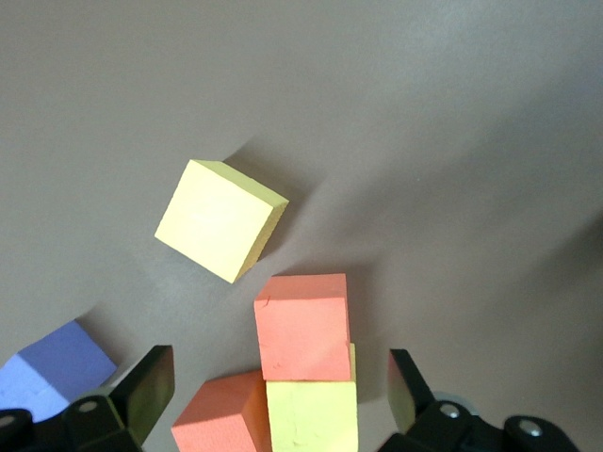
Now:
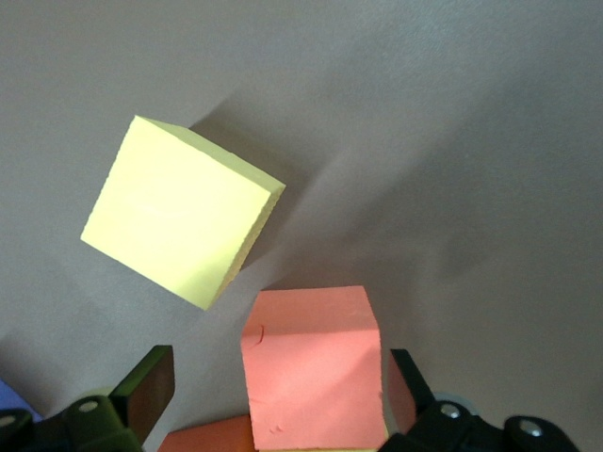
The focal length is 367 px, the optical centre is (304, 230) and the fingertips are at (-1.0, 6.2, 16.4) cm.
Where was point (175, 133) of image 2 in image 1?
[214, 169]
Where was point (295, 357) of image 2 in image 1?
[290, 315]
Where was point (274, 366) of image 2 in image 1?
[276, 322]
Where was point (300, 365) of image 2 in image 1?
[293, 321]
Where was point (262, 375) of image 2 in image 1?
[268, 327]
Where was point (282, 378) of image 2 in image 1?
[281, 330]
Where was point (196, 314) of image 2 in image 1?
[226, 293]
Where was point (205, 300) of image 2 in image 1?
[231, 277]
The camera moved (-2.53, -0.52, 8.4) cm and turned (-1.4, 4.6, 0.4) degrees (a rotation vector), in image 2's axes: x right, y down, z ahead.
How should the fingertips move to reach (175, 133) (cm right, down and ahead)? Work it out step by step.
In image 1: (214, 169)
Lens distortion: small
Without the rotation = (214, 169) rotated by (1.4, -4.6, -0.4) degrees = (181, 159)
Parallax in y = 159 - 133 = 26 px
Pixels from centre = 159 - 230 = -71 px
Depth = (focal length * move down - pixels from centre * move ahead) / parallax = (367 * (-0.52) - (-71) * 8.4) / 26 = (-190.84 - (-596.4)) / 26 = 405.56 / 26 = 15.6 cm
Right of the camera = (x - centre x) * depth / focal length = (175 - 304) * 15.6 / 367 = -5.5 cm
Down from the camera = (y - centre y) * depth / focal length = (133 - 230) * 15.6 / 367 = -4.1 cm
Offset = (right, down, depth) - fingertips = (-5.5, -4.1, 15.6) - (-1.0, 6.2, 16.4) = (-4.5, -10.3, -0.8) cm
Would the fingertips close on that exact spot? no
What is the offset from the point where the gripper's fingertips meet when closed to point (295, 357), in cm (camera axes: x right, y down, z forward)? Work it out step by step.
In image 1: (290, 315)
Lens distortion: small
Without the rotation = (290, 315) rotated by (1.4, -4.6, -0.4) degrees = (261, 306)
Parallax in y = 306 - 357 = -51 px
Pixels from centre = 306 - 230 = 76 px
Depth = (focal length * move down - pixels from centre * move ahead) / parallax = (367 * (-0.52) - 76 * 8.4) / (-51) = (-190.84 - 638.4) / (-51) = -829.24 / (-51) = 16.3 cm
Right of the camera = (x - centre x) * depth / focal length = (295 - 304) * 16.3 / 367 = -0.4 cm
Down from the camera = (y - centre y) * depth / focal length = (357 - 230) * 16.3 / 367 = 5.6 cm
Offset = (right, down, depth) - fingertips = (-0.4, 5.6, 16.3) - (-1.0, 6.2, 16.4) = (0.6, -0.6, -0.1) cm
Would the fingertips close on that exact spot? yes
